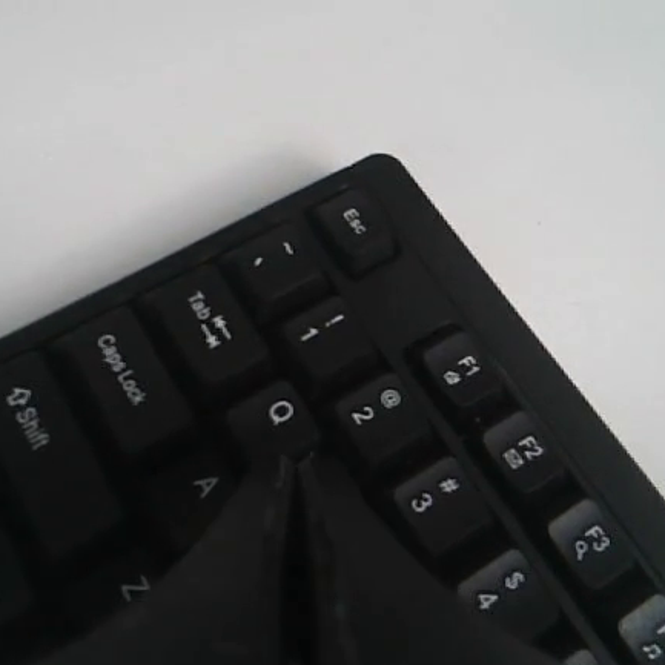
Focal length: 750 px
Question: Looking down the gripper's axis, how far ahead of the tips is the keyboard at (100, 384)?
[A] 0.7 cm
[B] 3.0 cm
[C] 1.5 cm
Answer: [B] 3.0 cm

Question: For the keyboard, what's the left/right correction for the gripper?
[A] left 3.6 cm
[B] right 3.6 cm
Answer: [A] left 3.6 cm

